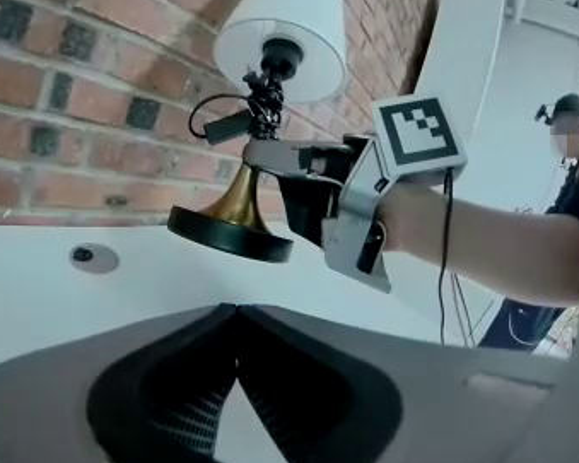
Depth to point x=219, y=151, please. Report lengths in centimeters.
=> 40.5 cm
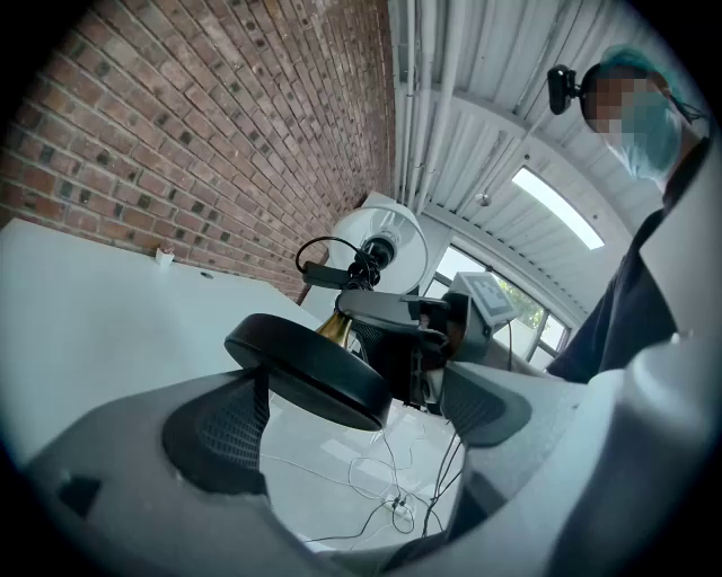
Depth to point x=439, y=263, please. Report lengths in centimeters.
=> 259.5 cm
